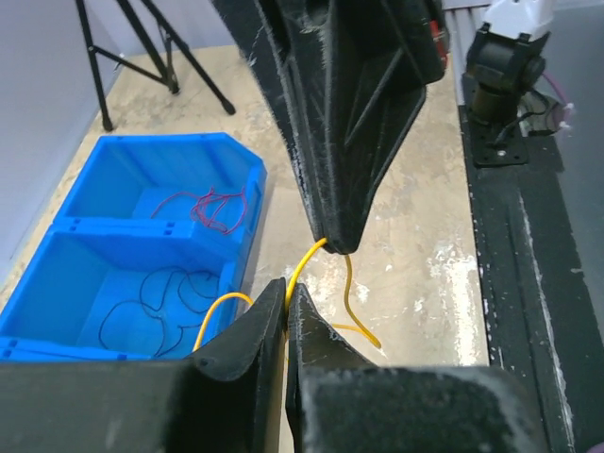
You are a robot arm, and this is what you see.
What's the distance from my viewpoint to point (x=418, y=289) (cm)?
roughly 45.3cm

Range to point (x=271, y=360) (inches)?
roughly 3.2in

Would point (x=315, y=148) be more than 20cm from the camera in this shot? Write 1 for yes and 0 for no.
0

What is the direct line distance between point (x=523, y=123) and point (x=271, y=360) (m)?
roughly 0.595m

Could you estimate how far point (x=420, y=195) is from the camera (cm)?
roughly 52.0cm

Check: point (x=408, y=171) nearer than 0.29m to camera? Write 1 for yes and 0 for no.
0

